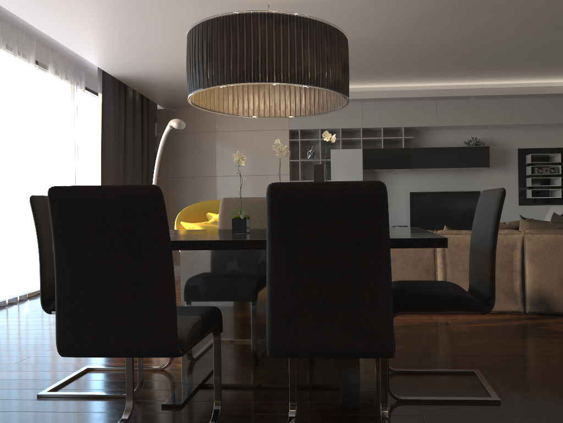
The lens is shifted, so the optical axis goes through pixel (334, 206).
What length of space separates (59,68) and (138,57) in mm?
1164

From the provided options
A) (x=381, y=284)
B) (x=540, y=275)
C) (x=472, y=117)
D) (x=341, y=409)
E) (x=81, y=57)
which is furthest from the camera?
(x=472, y=117)

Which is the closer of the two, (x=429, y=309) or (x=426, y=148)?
(x=429, y=309)

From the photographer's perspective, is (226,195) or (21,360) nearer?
(21,360)

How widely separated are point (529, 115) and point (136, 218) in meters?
6.93

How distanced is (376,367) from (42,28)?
160 inches

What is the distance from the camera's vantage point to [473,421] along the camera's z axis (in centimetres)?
199

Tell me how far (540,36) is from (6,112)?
547cm

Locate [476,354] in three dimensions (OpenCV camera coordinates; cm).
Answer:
(85, 88, 288)

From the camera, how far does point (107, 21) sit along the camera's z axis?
4133 millimetres

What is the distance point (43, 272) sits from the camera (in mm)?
2314

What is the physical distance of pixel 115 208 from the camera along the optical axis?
151 centimetres

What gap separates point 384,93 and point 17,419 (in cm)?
612

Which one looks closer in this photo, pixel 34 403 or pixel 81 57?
pixel 34 403

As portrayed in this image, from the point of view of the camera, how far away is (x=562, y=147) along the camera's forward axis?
7.63 meters

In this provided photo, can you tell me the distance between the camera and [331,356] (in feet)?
5.06

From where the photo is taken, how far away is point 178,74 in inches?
228

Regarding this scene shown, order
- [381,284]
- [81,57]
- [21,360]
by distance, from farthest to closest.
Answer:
1. [81,57]
2. [21,360]
3. [381,284]

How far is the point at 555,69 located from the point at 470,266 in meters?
5.04

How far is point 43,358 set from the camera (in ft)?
9.54

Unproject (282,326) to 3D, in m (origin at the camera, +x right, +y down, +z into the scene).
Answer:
(-0.16, 0.38, 1.53)

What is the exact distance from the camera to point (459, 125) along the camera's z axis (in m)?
7.36

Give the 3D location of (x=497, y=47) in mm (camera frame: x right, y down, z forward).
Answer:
(1860, -1820, 5527)
